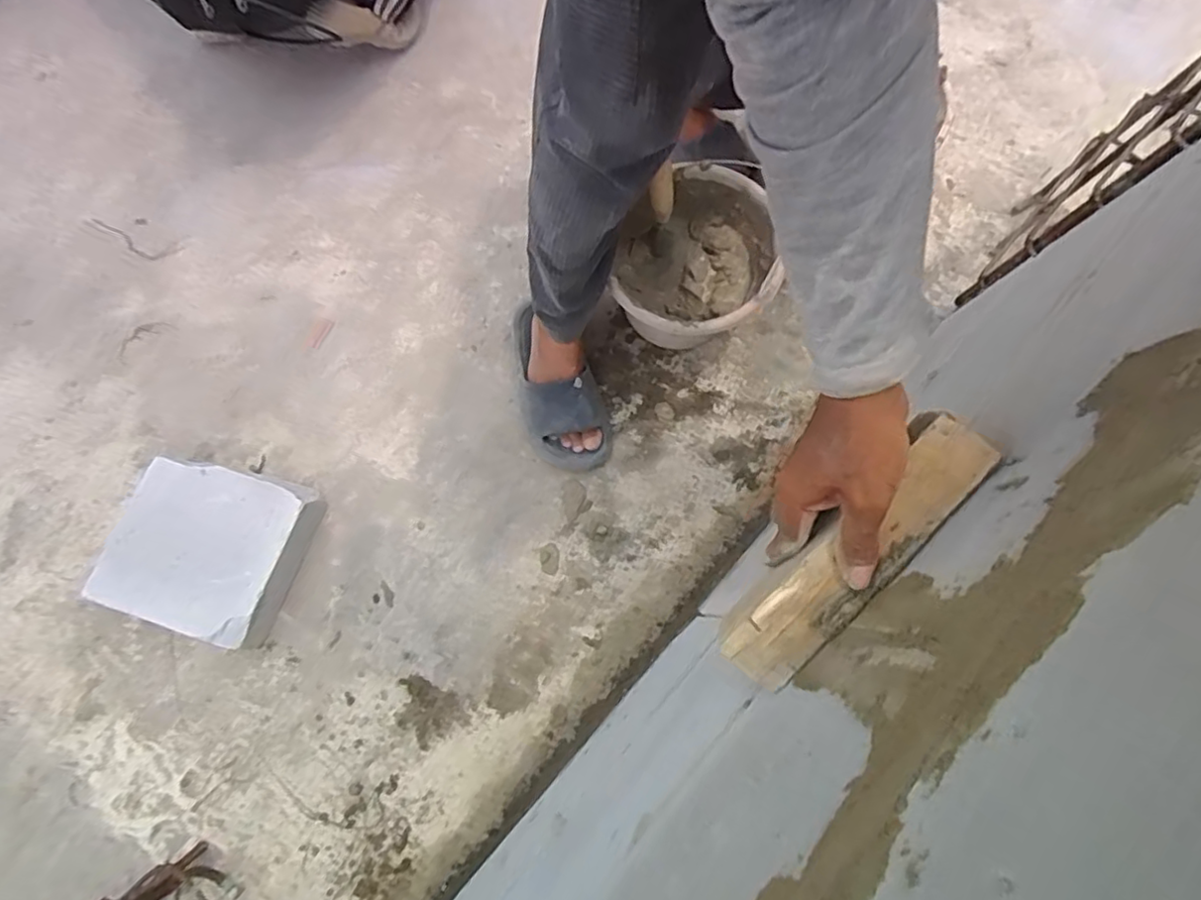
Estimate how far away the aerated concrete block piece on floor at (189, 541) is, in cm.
82.2
